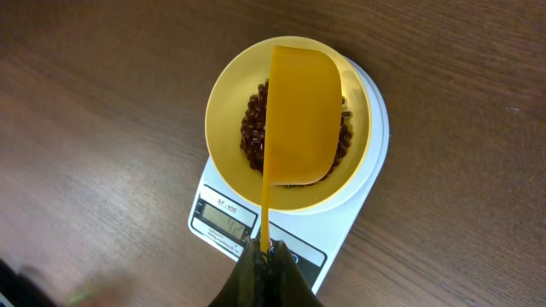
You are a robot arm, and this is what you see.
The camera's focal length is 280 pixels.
Give the depth of point (54,268) relative to the camera.

0.410 m

Give the depth of point (201,43) relative to the camera.

0.309 m

Give the depth of point (125,282) relative to the camera.

0.361 m

Give the depth of point (236,18) relative to the camera.

0.293 m

Give the depth of point (63,273) relative to the camera.

0.404 m

Give the depth of point (252,225) relative to the camera.

0.271 m

how far point (125,282) from point (54,268)

0.142 m

